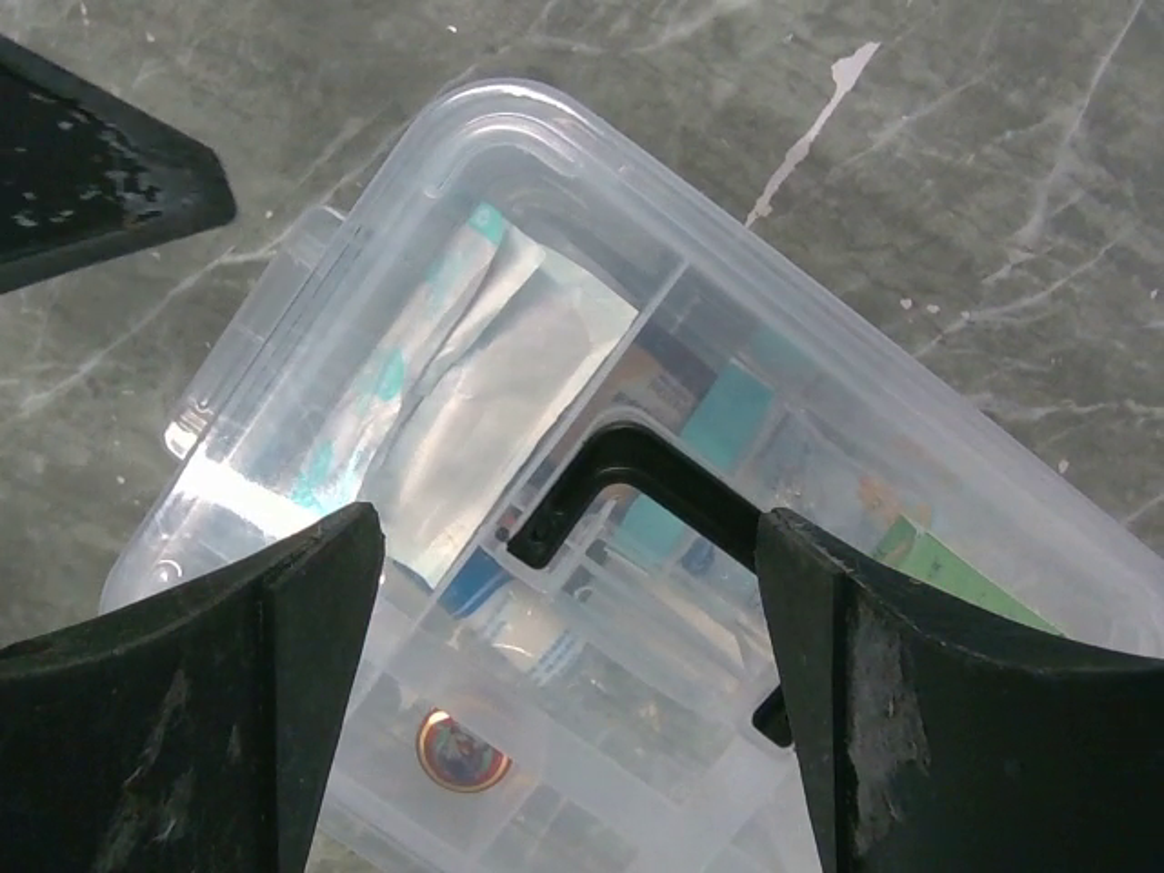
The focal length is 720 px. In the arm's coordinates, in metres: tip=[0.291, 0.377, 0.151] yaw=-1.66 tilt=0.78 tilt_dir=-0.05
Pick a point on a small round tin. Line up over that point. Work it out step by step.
Small round tin: at (459, 762)
Where the gripper would land: (582, 506)
Offset right in the image ≈ -0.034 m
Offset up in the image ≈ -0.073 m
Image right, in the arm's axes = (cos(yaw), sin(yaw)) = (cos(-1.66), sin(-1.66)) = (-0.089, -0.996)
Image up, in the arm's axes = (-sin(yaw), cos(yaw)) = (0.996, -0.089)
Move = offset right * image right + offset up * image up = -0.034 * (-0.089, -0.996) + (-0.073) * (0.996, -0.089) = (-0.070, 0.040) m
New position = tip + move = (0.291, 0.377) + (-0.070, 0.040) = (0.221, 0.417) m
Distance to move = sqrt((-0.070)^2 + 0.040^2) = 0.081 m
Already lined up (within 0.02 m)? 0.081 >= 0.02, so no
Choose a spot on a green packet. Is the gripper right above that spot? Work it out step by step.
Green packet: at (906, 550)
Where the gripper would land: (582, 506)
Offset right in the image ≈ 0.072 m
Offset up in the image ≈ -0.011 m
Image right, in the arm's axes = (cos(yaw), sin(yaw)) = (cos(-1.66), sin(-1.66)) = (-0.089, -0.996)
Image up, in the arm's axes = (-sin(yaw), cos(yaw)) = (0.996, -0.089)
Move = offset right * image right + offset up * image up = 0.072 * (-0.089, -0.996) + (-0.011) * (0.996, -0.089) = (-0.017, -0.071) m
New position = tip + move = (0.291, 0.377) + (-0.017, -0.071) = (0.274, 0.306) m
Distance to move = sqrt((-0.017)^2 + (-0.071)^2) = 0.073 m
Lined up (within 0.02 m)? 0.073 >= 0.02, so no
